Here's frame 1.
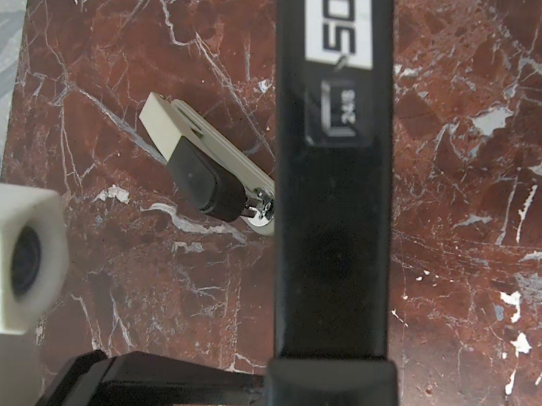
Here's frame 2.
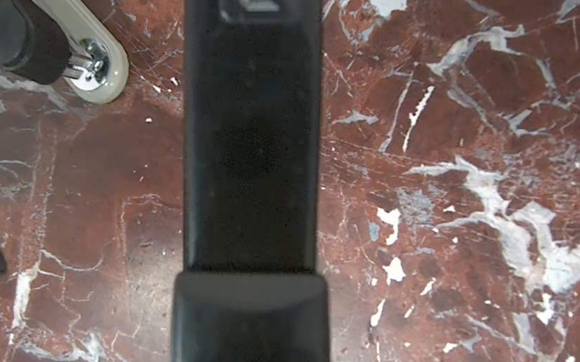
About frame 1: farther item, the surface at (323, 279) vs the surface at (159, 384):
The surface at (159, 384).
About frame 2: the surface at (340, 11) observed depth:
9.3 inches.
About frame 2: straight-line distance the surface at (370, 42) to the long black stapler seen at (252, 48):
6.7 inches.
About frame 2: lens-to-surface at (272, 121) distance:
3.0 inches.
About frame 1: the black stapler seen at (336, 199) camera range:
3.1 inches.
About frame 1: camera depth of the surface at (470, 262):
9.1 inches.
